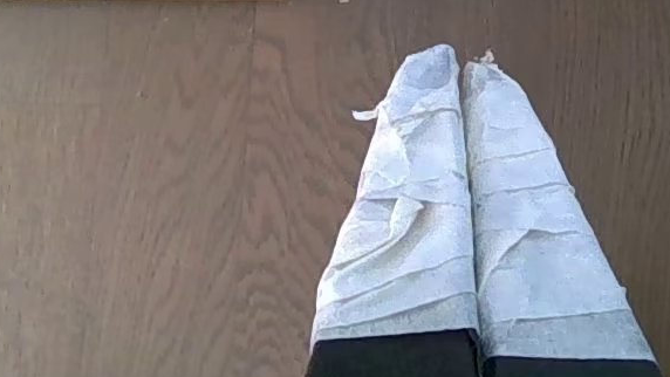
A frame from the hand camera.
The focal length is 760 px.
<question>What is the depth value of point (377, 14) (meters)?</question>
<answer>0.662m</answer>
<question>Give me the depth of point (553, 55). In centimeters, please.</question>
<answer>64.9cm</answer>
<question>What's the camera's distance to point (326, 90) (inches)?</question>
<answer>26.1in</answer>
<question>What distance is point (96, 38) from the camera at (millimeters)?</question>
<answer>678mm</answer>
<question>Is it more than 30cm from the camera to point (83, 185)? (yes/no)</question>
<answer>yes</answer>
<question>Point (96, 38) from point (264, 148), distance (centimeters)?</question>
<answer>18.0cm</answer>
